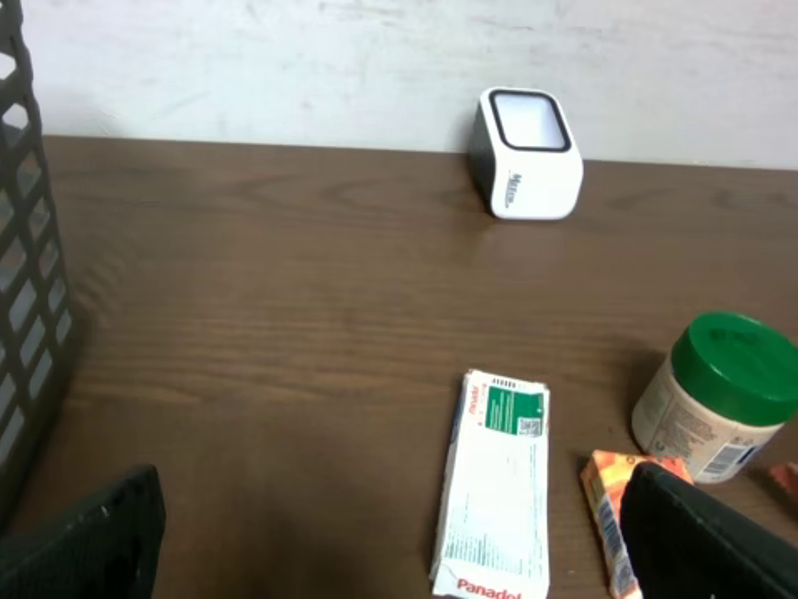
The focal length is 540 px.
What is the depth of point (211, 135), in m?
0.589
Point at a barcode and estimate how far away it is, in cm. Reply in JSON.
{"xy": [730, 451], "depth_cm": 29.1}
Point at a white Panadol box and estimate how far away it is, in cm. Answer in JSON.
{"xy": [491, 554], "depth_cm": 25.3}
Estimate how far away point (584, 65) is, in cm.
58.6
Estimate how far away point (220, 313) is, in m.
0.390
